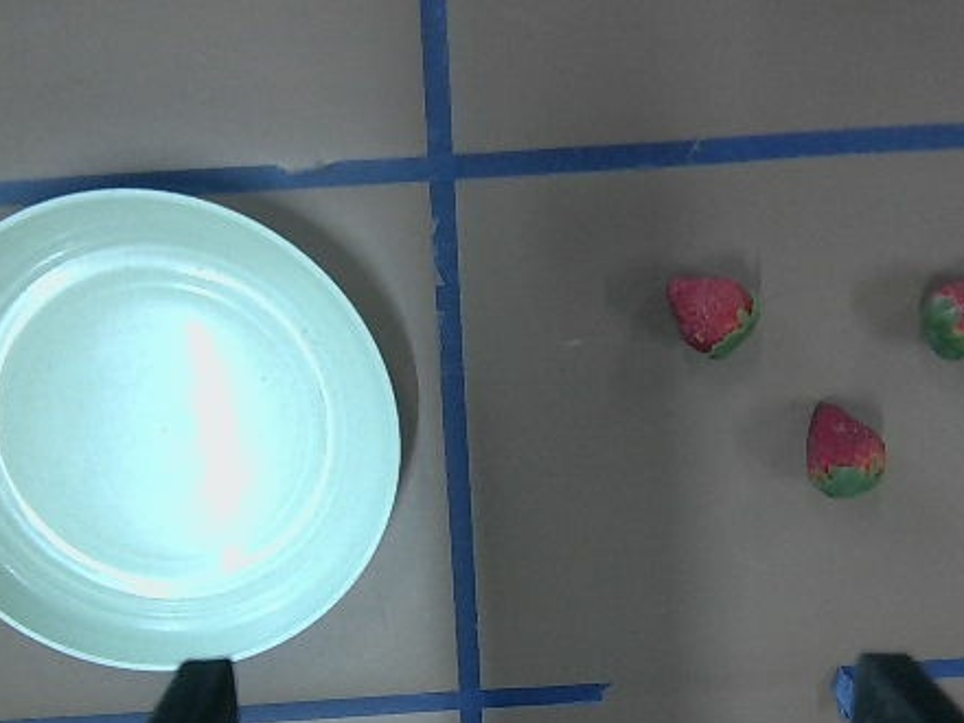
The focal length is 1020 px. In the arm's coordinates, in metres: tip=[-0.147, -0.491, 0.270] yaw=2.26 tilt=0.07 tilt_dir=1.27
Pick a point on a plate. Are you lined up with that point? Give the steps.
Plate: at (147, 415)
Going straight down, the gripper lands at: (485, 354)
Error right in the image ≈ -0.138 m
Error up in the image ≈ -0.021 m
Image right, in the arm's axes = (cos(yaw), sin(yaw)) = (cos(2.26), sin(2.26)) = (-0.636, 0.772)
Image up, in the arm's axes = (-sin(yaw), cos(yaw)) = (-0.772, -0.636)
Move = error right × image right + error up × image up = -0.138 × (-0.636, 0.772) + (-0.021) × (-0.772, -0.636) = (0.104, -0.093) m
Target = tip + move = (-0.147, -0.491) + (0.104, -0.093) = (-0.043, -0.584) m
Length of the move = √(0.104² + (-0.093)²) = 0.140 m
Lined up (within 0.02 m)? 0.140 ≥ 0.02, so no
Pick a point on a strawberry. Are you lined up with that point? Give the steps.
Strawberry: at (717, 312)
Going straight down, the gripper lands at: (485, 354)
Error right in the image ≈ 0.089 m
Error up in the image ≈ 0.019 m
Image right, in the arm's axes = (cos(yaw), sin(yaw)) = (cos(2.26), sin(2.26)) = (-0.636, 0.772)
Image up, in the arm's axes = (-sin(yaw), cos(yaw)) = (-0.772, -0.636)
Move = error right × image right + error up × image up = 0.089 × (-0.636, 0.772) + 0.019 × (-0.772, -0.636) = (-0.071, 0.057) m
Target = tip + move = (-0.147, -0.491) + (-0.071, 0.057) = (-0.218, -0.434) m
Length of the move = √((-0.071)² + 0.057²) = 0.091 m
Lined up (within 0.02 m)? 0.091 ≥ 0.02, so no
